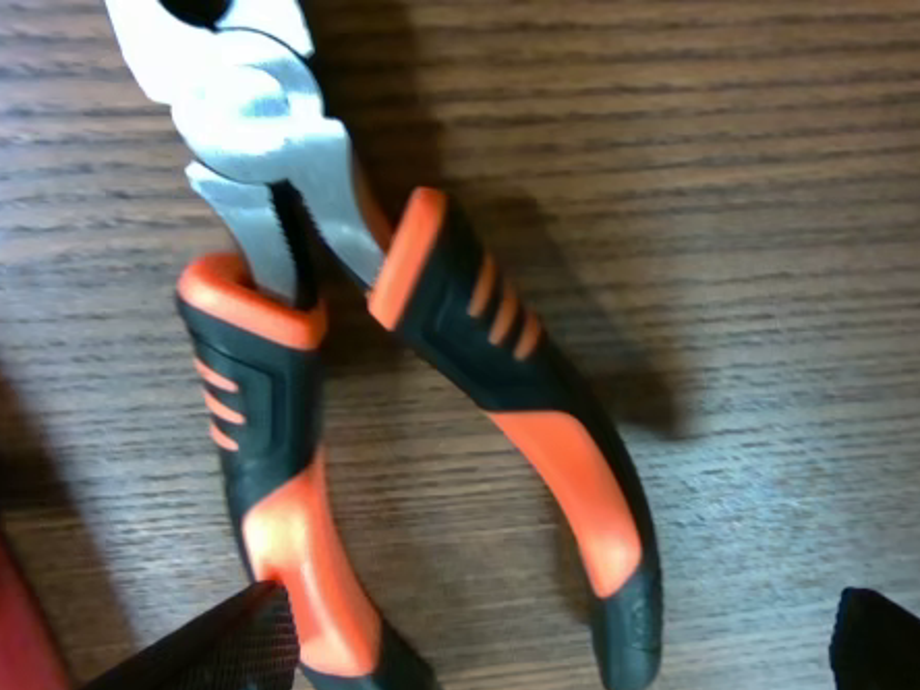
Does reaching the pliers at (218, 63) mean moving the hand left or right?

Left.

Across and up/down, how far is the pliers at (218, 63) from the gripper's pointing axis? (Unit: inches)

1.5 in left, 2.8 in up.

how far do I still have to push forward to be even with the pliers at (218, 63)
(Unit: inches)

0.3 in.

